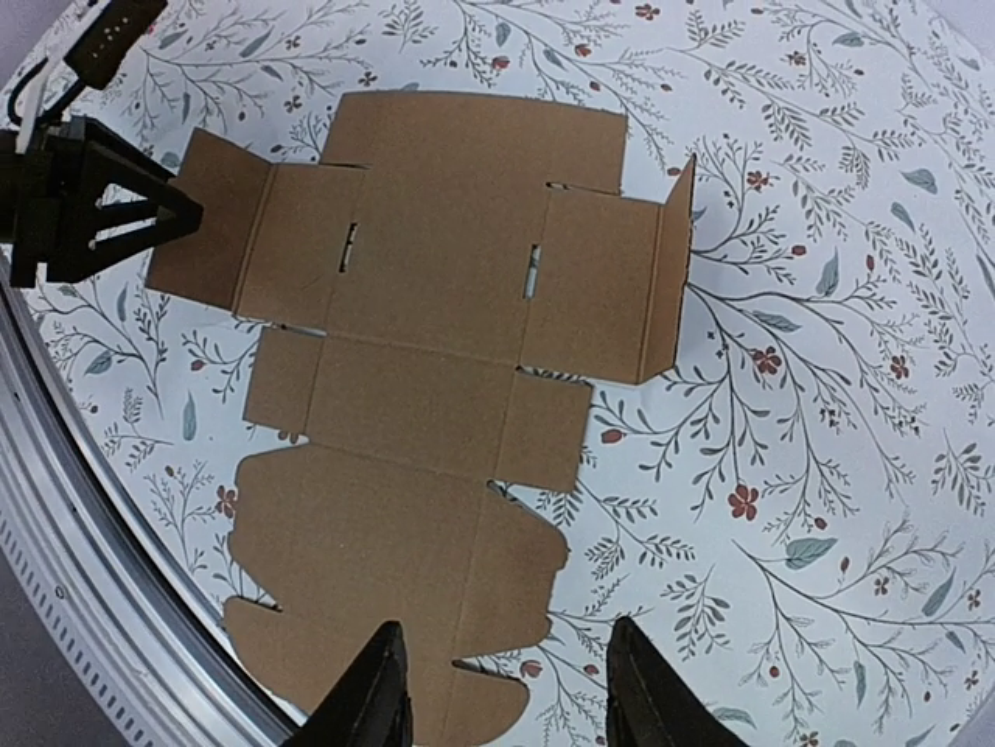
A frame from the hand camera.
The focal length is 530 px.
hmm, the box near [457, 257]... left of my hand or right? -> left
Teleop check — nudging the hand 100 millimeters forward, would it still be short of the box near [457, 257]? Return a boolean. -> true
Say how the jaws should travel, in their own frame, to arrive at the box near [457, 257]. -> left by 23 millimeters, then up by 24 millimeters, then forward by 219 millimeters
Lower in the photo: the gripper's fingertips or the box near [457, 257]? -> the gripper's fingertips
